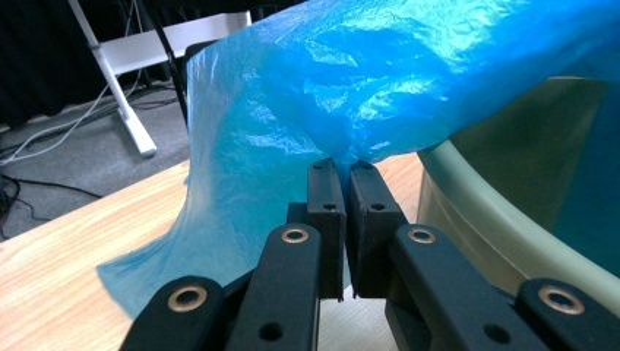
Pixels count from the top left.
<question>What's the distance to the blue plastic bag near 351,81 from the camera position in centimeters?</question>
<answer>About 10.6cm.</answer>
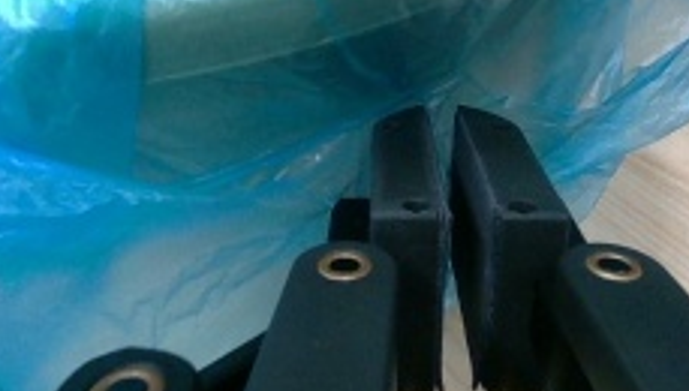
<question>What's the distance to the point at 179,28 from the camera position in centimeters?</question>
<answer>About 8.3cm.</answer>
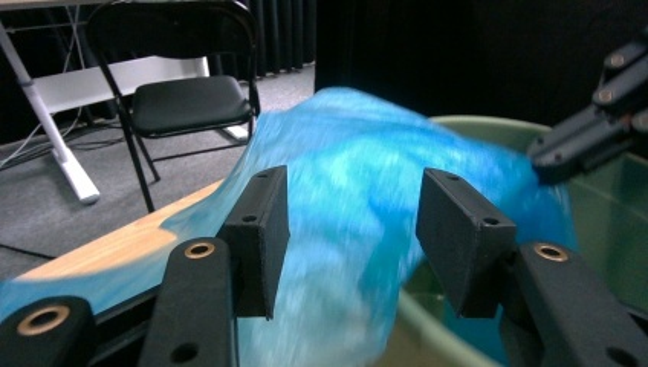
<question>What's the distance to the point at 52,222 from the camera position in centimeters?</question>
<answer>About 126.3cm.</answer>
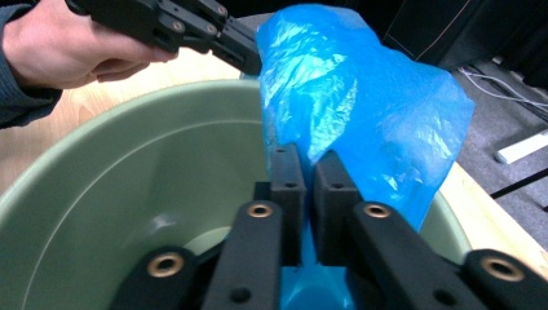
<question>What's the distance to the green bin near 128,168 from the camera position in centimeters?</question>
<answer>About 17.6cm.</answer>
